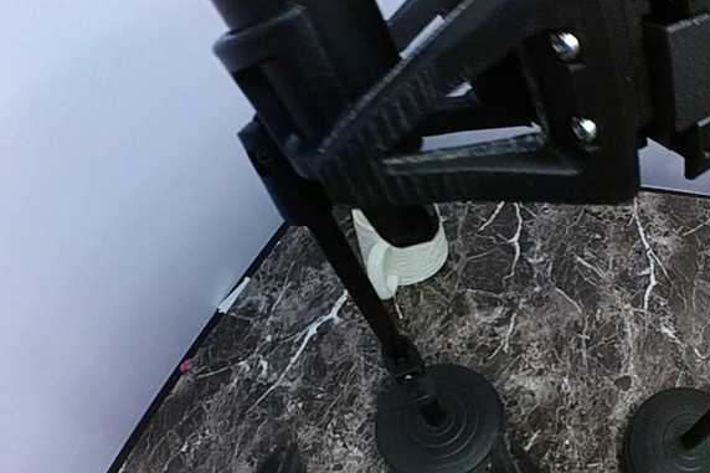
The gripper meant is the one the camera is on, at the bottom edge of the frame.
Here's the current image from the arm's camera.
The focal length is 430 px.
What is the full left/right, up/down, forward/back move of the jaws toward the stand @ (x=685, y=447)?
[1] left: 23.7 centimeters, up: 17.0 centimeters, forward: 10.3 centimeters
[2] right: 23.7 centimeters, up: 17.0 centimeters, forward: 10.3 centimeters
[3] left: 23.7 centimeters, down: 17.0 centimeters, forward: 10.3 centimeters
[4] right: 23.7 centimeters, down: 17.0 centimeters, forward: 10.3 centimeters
4
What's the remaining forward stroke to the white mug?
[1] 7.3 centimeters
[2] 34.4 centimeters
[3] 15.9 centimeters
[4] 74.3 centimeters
2
